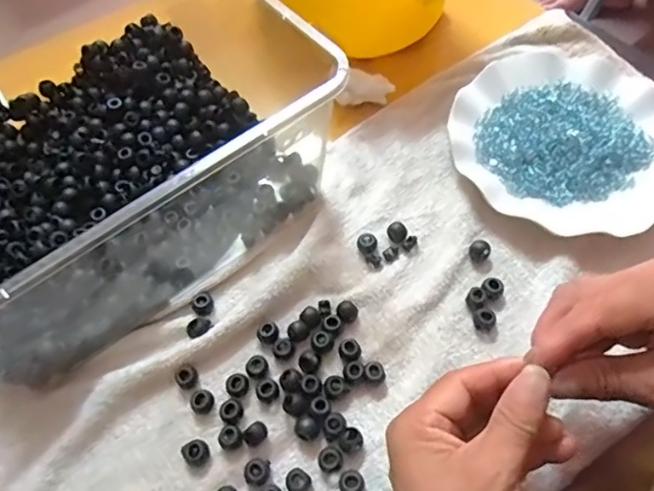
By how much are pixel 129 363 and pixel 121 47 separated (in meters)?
0.30

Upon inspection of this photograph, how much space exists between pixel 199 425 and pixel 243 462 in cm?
3.9

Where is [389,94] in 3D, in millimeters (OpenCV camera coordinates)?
(56, -135, 498)

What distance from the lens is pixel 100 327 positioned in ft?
1.26

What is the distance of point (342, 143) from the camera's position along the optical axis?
485mm

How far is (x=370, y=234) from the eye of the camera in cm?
42.6

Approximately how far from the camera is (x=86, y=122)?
1.597 feet

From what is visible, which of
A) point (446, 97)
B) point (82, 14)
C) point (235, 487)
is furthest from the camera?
point (82, 14)

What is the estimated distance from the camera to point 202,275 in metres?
0.42

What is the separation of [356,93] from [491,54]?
142 mm

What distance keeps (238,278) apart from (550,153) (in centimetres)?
26.4

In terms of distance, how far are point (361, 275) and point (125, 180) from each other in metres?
0.21

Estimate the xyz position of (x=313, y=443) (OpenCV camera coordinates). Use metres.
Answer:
(-0.009, 0.129, 0.361)

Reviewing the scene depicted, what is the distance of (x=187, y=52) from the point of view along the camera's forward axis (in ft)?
1.68

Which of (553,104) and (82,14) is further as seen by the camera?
(82,14)

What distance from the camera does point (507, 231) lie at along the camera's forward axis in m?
0.42

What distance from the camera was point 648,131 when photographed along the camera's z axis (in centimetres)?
45.6

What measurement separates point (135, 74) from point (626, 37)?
1.14 m

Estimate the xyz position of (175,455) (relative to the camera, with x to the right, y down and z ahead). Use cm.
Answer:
(-9.8, 13.6, 36.1)

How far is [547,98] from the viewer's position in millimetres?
469

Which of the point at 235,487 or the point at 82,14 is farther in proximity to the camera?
the point at 82,14

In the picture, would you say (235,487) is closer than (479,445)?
No

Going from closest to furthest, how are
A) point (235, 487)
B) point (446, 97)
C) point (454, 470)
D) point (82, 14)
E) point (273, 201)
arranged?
point (454, 470) < point (235, 487) < point (273, 201) < point (446, 97) < point (82, 14)
